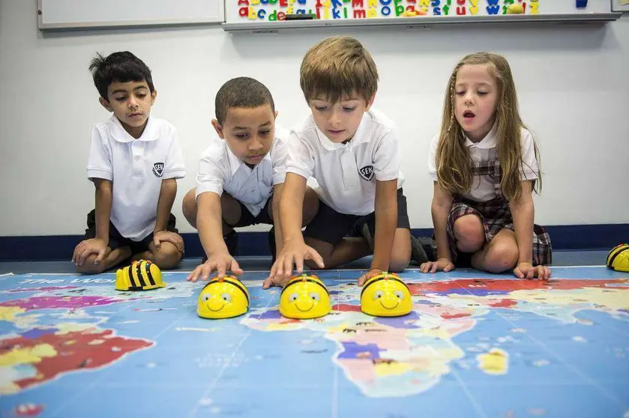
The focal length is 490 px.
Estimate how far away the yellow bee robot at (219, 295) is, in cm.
101.8
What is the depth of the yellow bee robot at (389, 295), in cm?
99.1
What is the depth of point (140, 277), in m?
1.351
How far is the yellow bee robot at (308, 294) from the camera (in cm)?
99.6
